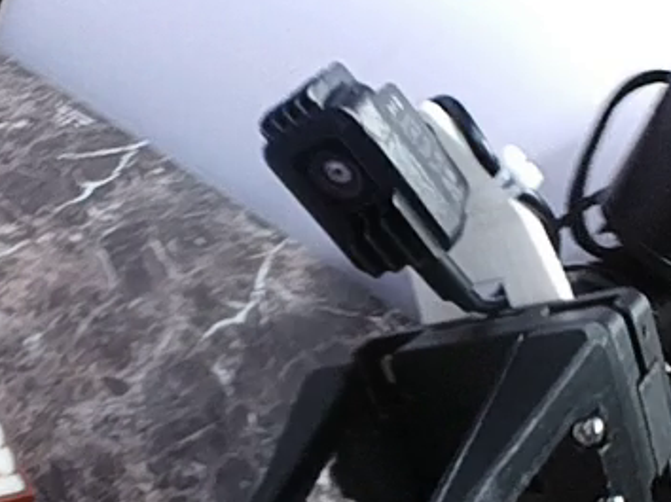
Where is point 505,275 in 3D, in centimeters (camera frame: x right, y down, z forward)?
(4.7, 0.6, 17.8)

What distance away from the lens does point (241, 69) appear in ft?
2.170

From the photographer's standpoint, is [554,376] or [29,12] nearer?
[554,376]

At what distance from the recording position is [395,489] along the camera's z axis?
0.192 metres

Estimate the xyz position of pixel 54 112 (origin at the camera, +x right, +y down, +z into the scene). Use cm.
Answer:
(-26.9, -13.9, 58.1)

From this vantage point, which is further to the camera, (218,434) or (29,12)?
(29,12)

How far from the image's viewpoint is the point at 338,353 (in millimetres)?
502

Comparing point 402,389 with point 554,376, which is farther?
point 402,389

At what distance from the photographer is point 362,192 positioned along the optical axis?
0.165 m

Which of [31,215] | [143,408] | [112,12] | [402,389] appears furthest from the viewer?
[112,12]

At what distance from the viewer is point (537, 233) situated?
0.173 m

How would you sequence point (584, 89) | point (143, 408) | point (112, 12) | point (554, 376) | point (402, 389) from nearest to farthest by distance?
1. point (554, 376)
2. point (402, 389)
3. point (143, 408)
4. point (584, 89)
5. point (112, 12)

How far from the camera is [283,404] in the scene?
1.370 ft

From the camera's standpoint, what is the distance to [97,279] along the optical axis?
16.59 inches

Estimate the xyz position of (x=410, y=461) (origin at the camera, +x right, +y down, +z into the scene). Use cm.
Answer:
(2.4, 6.6, 19.7)

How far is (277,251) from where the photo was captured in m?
0.584

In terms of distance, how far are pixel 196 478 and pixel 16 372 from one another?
115 millimetres

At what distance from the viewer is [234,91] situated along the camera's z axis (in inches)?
26.40

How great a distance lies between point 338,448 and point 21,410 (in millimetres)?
202

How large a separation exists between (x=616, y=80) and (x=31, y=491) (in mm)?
570

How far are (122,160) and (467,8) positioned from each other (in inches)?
13.72

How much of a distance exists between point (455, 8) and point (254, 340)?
36.3cm
